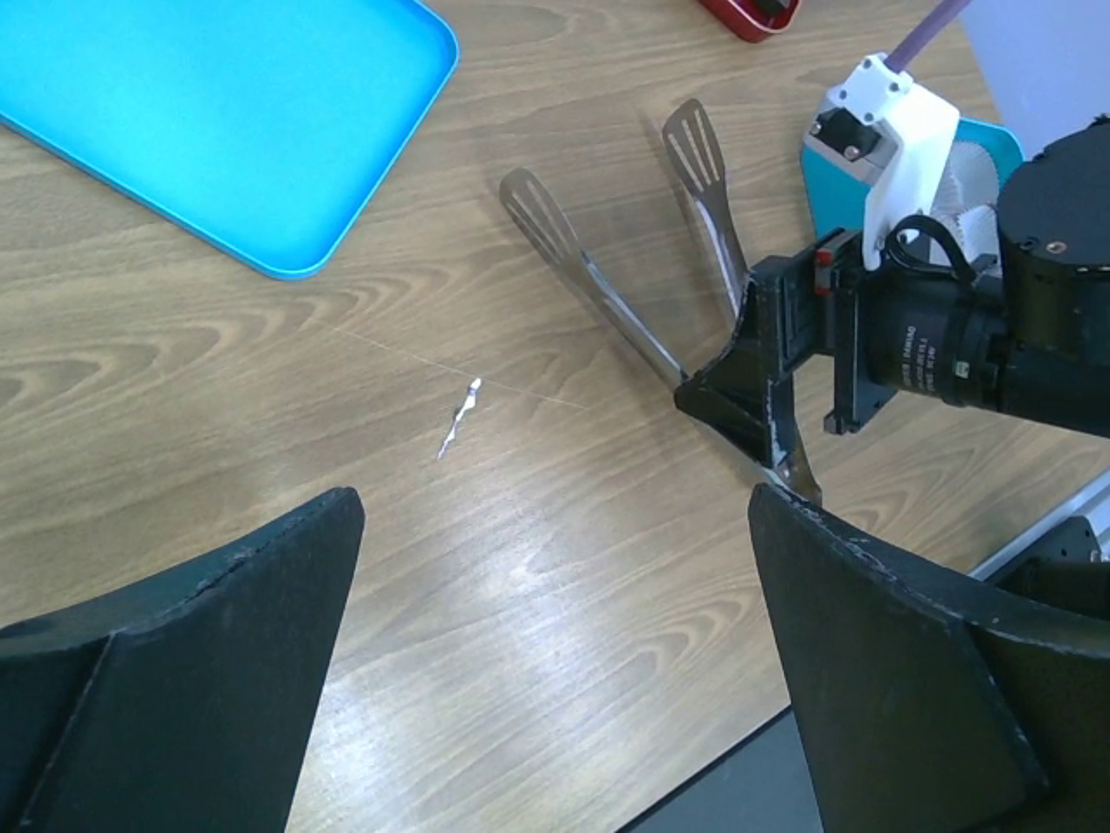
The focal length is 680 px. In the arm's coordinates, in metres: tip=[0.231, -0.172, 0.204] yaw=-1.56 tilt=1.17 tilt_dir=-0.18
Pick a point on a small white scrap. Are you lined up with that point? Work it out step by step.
Small white scrap: at (472, 391)
Where the gripper would land if lowered straight down: (385, 554)
Gap right in the image ≈ 0.041 m
Gap up in the image ≈ 0.086 m
Image right, in the arm's axes = (cos(yaw), sin(yaw)) = (cos(-1.56), sin(-1.56)) = (0.011, -1.000)
Image up, in the arm's axes = (-sin(yaw), cos(yaw)) = (1.000, 0.011)
Move = gap right × image right + gap up × image up = 0.041 × (0.011, -1.000) + 0.086 × (1.000, 0.011) = (0.086, -0.040) m
Target = tip + move = (0.231, -0.172) + (0.086, -0.040) = (0.317, -0.212) m
Length of the move = √(0.086² + (-0.040)²) = 0.095 m
Lined up (within 0.02 m)? 0.095 ≥ 0.02, so no
